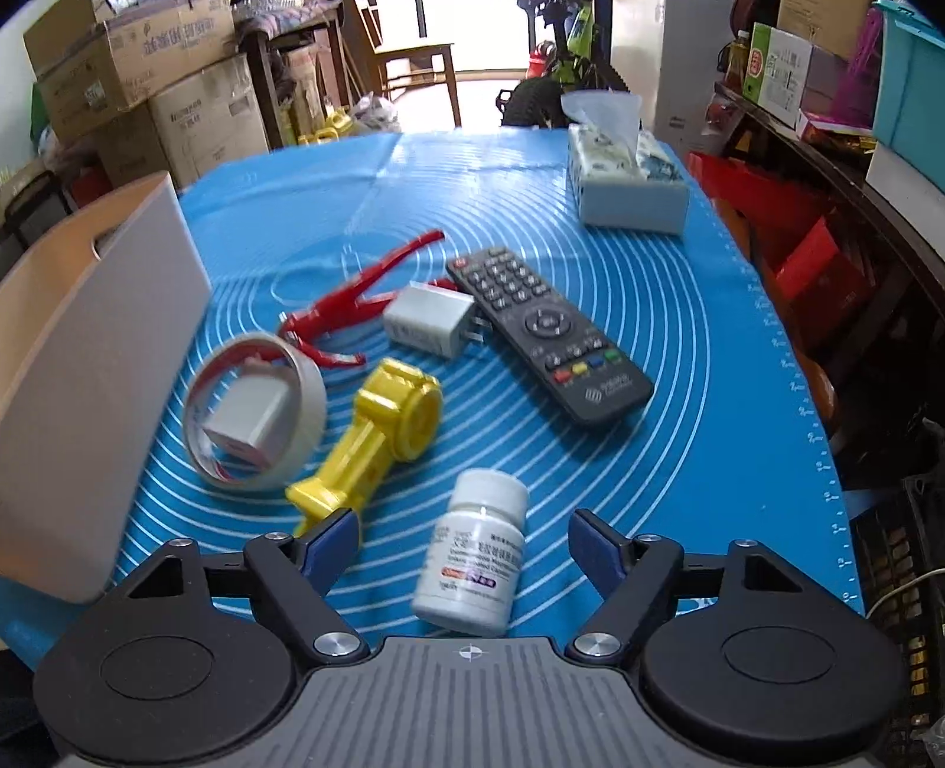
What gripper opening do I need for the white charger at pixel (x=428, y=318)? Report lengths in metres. Just about 0.050m.
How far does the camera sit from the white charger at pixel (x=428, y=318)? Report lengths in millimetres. Estimated at 245mm.
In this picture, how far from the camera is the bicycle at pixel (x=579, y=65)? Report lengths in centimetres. 72.5cm.
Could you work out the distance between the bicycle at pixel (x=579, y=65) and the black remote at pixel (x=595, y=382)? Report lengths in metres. Roughly 0.931m in a straight line.
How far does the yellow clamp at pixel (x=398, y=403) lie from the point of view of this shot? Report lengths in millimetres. 187mm from the camera.
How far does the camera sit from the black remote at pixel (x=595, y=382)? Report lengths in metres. Approximately 0.210m.
